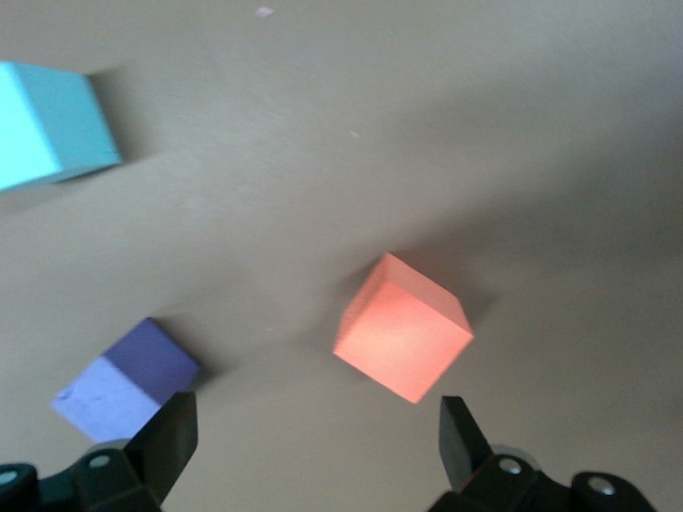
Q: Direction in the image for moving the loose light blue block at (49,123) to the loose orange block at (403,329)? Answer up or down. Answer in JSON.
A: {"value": "down"}
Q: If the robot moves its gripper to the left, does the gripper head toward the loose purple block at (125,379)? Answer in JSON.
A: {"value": true}
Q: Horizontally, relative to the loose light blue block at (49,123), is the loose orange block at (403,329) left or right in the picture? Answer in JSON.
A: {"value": "right"}
